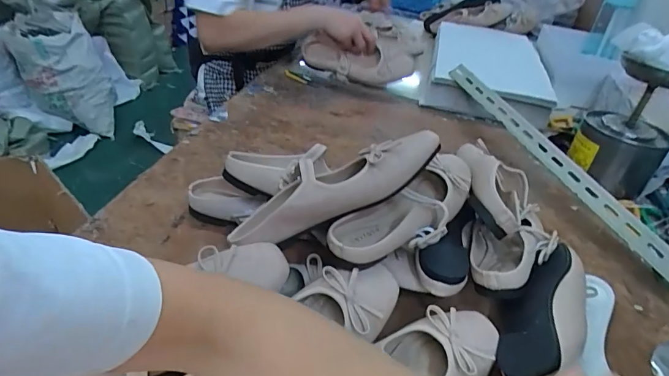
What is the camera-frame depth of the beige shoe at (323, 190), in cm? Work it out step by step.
Edge pixels: (227, 236), (438, 150)
Actual size across the line of sight ≈ 24.2 cm
Size in pixels = √((438 − 227)² + (236 − 150)²) = 228 px
Focal length ≈ 430 px
Depth = focal length × actual size ÷ size in pixels = 430 × 24.2 ÷ 228 = 45.6 cm
